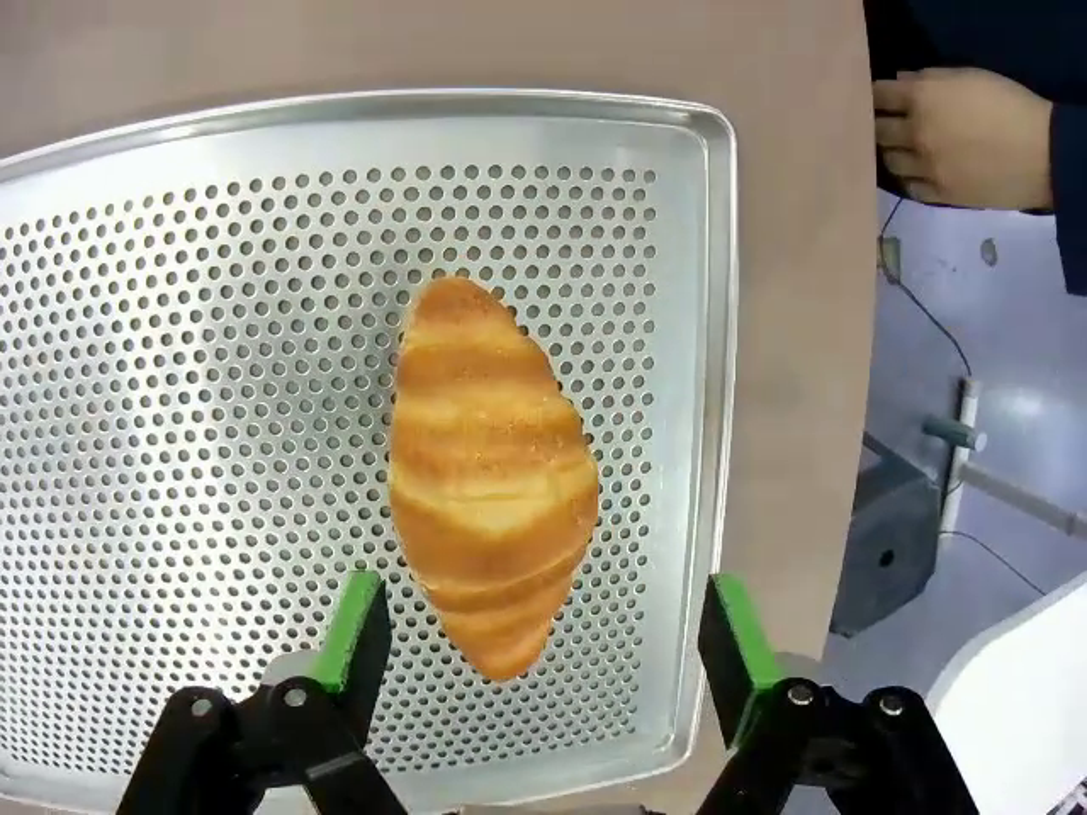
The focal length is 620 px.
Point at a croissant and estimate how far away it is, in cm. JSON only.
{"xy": [495, 469], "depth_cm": 17.6}
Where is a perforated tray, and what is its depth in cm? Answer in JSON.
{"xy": [206, 255], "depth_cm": 18.3}
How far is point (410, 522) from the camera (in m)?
0.18
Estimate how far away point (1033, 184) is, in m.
0.26
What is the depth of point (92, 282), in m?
0.17
